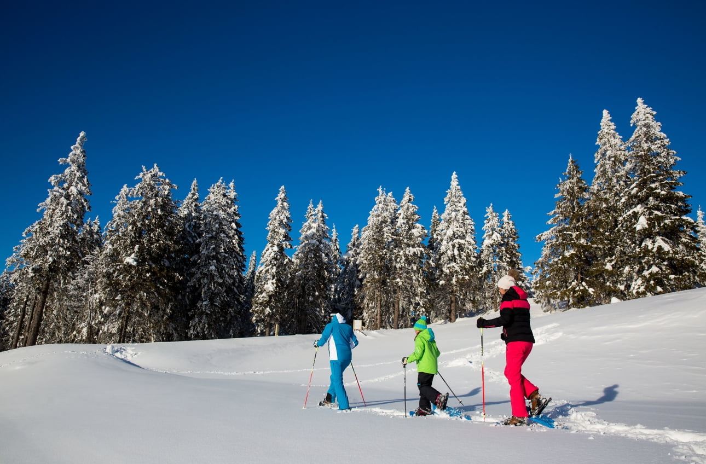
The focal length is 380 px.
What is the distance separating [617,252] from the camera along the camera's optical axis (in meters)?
26.0

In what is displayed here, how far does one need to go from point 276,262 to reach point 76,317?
1972 centimetres

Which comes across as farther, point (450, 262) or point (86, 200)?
point (450, 262)

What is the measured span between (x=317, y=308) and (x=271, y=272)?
7.75m

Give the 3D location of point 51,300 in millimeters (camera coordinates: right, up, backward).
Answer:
(-23960, -5409, -30047)

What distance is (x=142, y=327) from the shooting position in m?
27.2

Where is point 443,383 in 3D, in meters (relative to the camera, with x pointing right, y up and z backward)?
(2.84, -4.76, -11.85)

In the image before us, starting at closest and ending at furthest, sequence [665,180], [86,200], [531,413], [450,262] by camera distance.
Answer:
[531,413], [665,180], [86,200], [450,262]

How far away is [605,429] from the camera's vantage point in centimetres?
494

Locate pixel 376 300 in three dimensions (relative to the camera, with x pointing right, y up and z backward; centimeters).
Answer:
(234, -690, -3800)

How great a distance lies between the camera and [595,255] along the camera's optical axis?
28000mm

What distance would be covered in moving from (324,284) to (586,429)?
3587cm

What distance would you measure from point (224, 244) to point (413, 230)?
18.3 meters

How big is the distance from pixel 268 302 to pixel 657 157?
3057 cm

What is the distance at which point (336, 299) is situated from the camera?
5097 cm

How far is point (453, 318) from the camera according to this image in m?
37.1

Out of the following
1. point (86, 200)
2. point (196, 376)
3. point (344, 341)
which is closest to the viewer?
point (344, 341)

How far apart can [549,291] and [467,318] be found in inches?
472

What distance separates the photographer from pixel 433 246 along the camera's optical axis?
4566 centimetres

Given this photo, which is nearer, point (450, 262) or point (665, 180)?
point (665, 180)

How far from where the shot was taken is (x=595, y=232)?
2762cm

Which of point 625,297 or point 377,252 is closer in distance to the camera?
point 625,297

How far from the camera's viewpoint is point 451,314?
3716 centimetres
